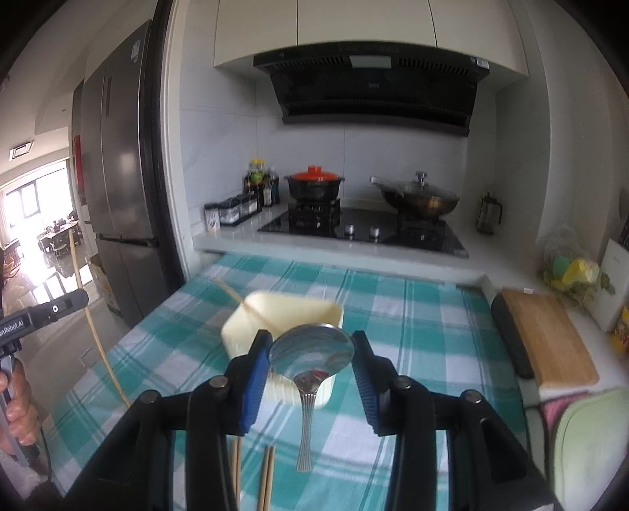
- So how far away from us is pixel (371,391) in this picture in cm? Tell me briefly.
- About 7.7 cm.
- Pixel (335,357) or pixel (487,124): which one is farther away from the camera? Tell me briefly.
- Pixel (487,124) is more distant.
- Need depth of pixel (201,259) from the camera. Give it in cm. Tell me briefly.
- Close to 92.3 cm.
